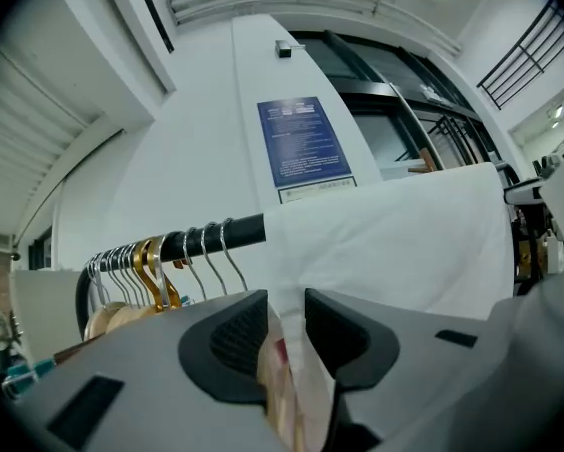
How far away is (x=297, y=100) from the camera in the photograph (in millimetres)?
587

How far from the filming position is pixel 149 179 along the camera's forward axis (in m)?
0.557

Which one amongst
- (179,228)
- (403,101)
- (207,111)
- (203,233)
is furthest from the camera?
(403,101)

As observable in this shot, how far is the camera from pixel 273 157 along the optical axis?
540mm

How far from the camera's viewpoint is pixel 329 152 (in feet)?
1.776

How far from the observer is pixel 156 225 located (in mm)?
524

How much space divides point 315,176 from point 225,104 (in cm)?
59.2

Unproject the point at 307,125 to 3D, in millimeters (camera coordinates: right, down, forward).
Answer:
(106, -428, 561)

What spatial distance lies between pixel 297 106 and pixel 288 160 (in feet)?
1.026

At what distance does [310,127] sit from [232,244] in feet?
2.080

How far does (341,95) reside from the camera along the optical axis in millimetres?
935

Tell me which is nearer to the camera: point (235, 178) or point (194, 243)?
point (194, 243)

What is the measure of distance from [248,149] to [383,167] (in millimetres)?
976

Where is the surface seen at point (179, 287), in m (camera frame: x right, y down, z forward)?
(-0.377, 0.230, 0.485)

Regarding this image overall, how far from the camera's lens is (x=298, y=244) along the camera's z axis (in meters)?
0.126

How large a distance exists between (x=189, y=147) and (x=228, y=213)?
382 mm

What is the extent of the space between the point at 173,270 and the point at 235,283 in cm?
25.1

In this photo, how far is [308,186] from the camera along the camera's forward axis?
1.713 ft

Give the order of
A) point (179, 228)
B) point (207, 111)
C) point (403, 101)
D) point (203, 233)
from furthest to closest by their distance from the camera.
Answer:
point (403, 101)
point (207, 111)
point (179, 228)
point (203, 233)

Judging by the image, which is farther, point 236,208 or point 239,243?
point 236,208

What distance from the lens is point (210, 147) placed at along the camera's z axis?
0.563 m

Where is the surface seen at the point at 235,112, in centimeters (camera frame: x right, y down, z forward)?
(-22.3, -52.8, 58.7)

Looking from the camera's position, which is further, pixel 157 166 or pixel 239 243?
pixel 157 166
